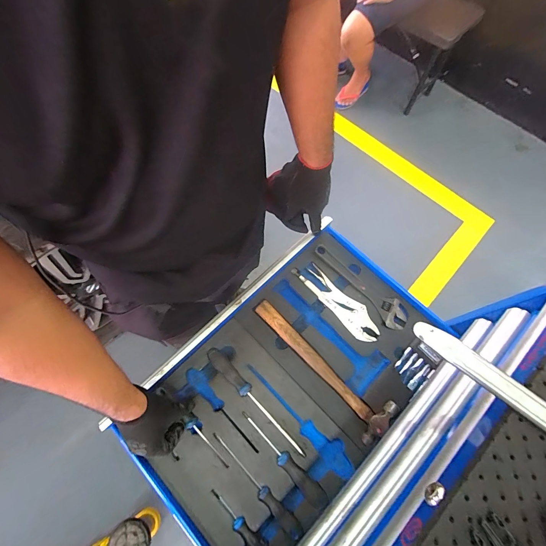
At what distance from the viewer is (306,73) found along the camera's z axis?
1.243 ft

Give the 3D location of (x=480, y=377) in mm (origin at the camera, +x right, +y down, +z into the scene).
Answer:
(200, 101, 294)

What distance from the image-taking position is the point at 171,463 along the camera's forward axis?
0.549 meters

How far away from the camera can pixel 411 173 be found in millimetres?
1540

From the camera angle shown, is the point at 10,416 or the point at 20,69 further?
the point at 10,416

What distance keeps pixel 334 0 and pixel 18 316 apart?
465 mm

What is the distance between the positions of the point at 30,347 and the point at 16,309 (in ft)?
0.150

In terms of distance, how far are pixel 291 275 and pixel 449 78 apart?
1.745m

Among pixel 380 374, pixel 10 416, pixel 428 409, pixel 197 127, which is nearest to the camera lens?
pixel 197 127

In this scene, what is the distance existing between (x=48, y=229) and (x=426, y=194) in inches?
62.42

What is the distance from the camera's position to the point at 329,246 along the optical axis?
2.250 feet

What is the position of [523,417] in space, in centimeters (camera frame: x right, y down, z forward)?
(23.7, 13.7, 28.9)

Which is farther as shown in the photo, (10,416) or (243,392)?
(10,416)

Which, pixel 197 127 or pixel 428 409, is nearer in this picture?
pixel 197 127

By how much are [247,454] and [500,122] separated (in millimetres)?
2123

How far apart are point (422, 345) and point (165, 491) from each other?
54.7 cm

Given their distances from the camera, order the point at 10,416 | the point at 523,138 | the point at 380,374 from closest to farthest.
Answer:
the point at 380,374
the point at 10,416
the point at 523,138

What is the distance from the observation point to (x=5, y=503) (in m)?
1.098

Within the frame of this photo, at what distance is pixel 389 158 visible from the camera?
157.2 cm

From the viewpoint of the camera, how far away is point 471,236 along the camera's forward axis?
1435mm

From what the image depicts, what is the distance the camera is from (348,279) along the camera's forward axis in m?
0.671

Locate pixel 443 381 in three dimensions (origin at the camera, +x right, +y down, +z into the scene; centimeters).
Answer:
(26.1, 16.6, 46.6)

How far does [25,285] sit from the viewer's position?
29.3 cm
